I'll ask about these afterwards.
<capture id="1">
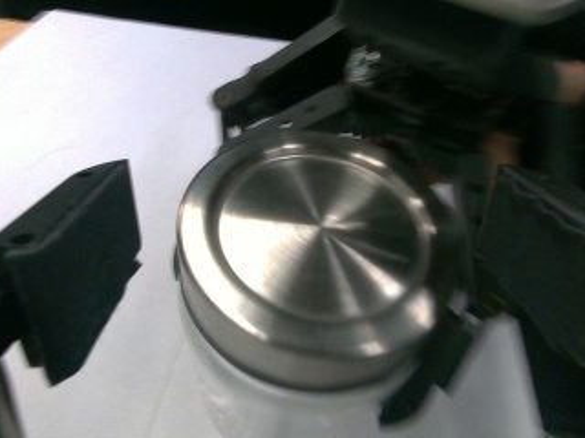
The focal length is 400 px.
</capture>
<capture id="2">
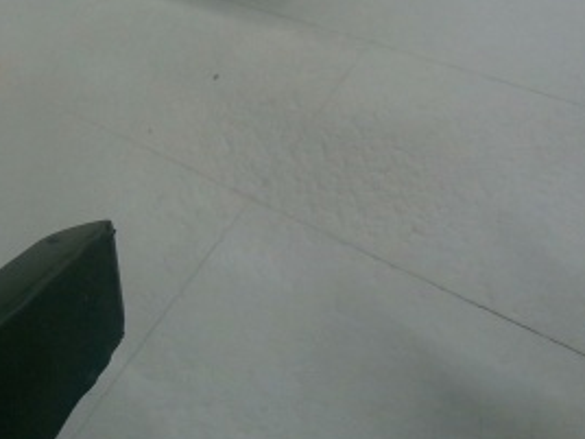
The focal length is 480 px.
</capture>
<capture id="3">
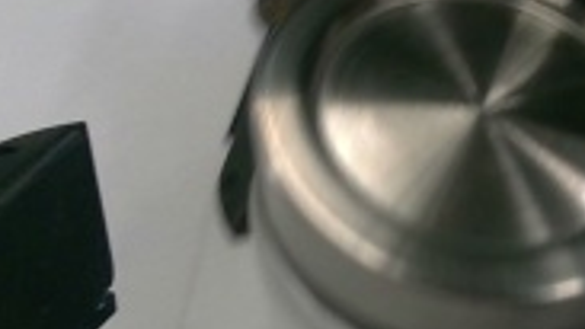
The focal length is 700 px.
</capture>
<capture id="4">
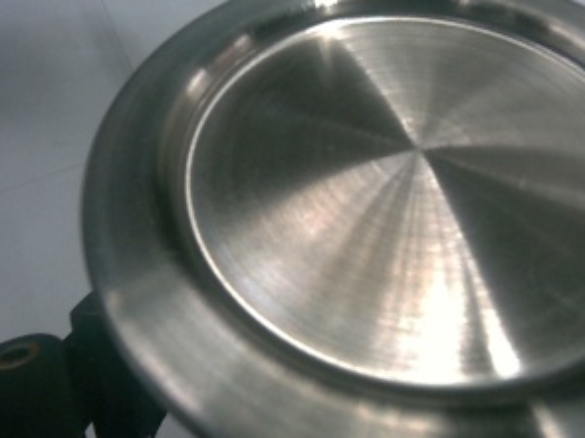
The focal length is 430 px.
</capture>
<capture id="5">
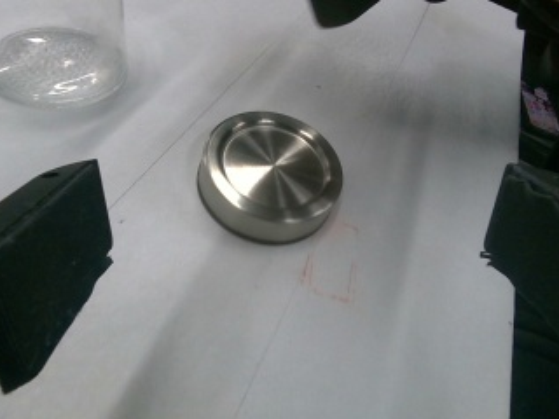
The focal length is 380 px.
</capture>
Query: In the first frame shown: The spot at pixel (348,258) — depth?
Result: 0.094 m.
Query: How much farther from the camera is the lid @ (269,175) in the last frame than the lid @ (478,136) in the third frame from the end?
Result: 0.084 m.
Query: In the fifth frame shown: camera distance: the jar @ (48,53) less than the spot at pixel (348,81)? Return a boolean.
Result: True
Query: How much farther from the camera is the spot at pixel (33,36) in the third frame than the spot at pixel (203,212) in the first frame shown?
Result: 0.218 m.
